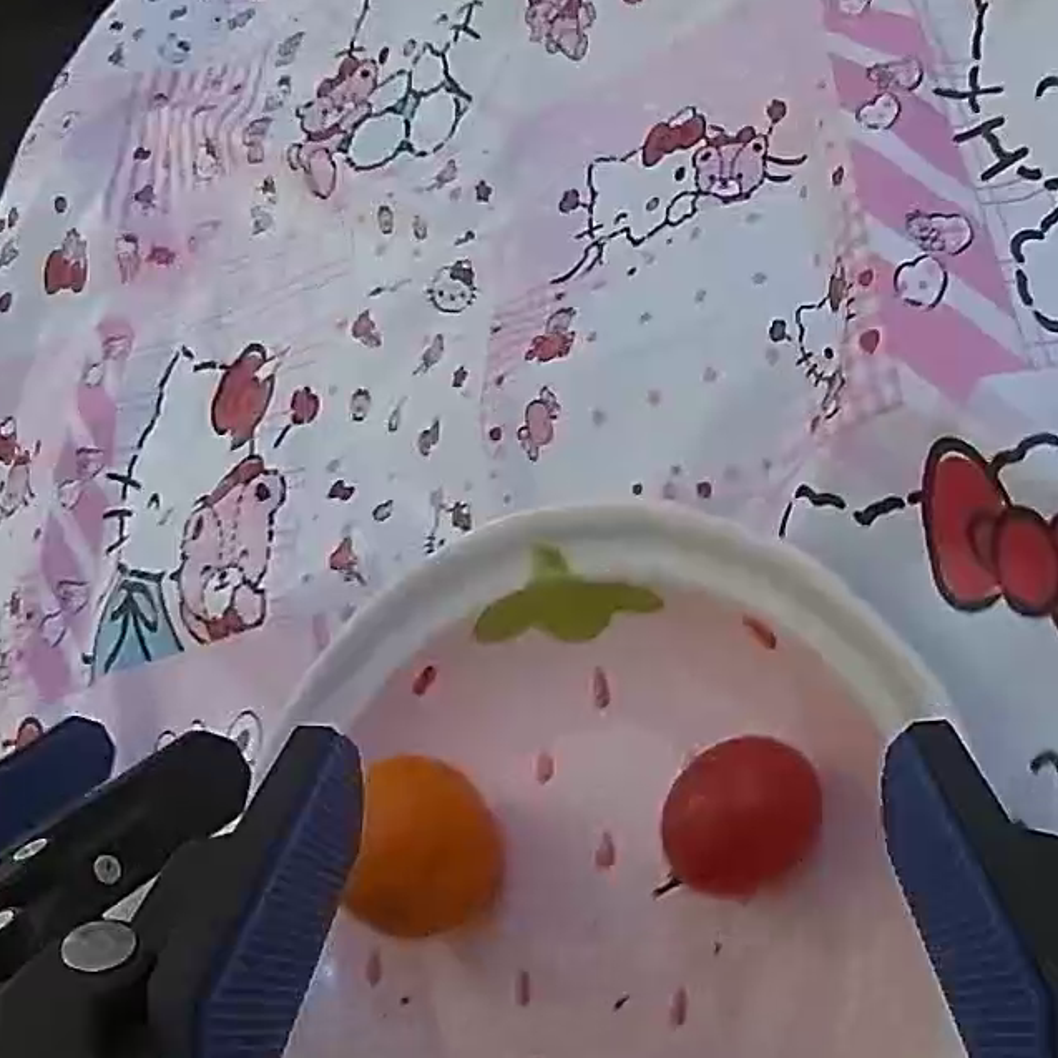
[request] If you stood in front of the camera looking at it, would the red tomato at column 741, row 813 be on your left?
[reply] yes
[request] If a crop mistakenly cut the red tomato at column 741, row 813 out of the photo, which half was kept, right or left?
[reply] left
